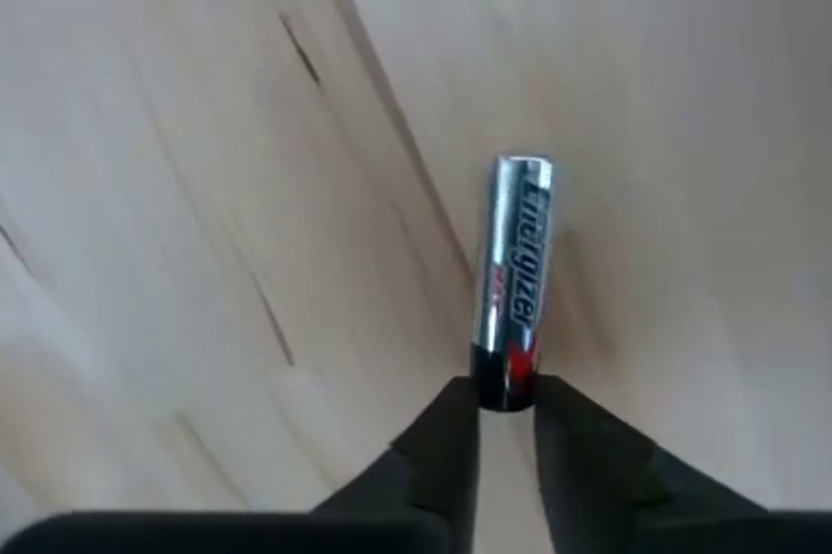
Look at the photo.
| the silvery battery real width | 1 cm |
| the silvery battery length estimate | 5 cm |
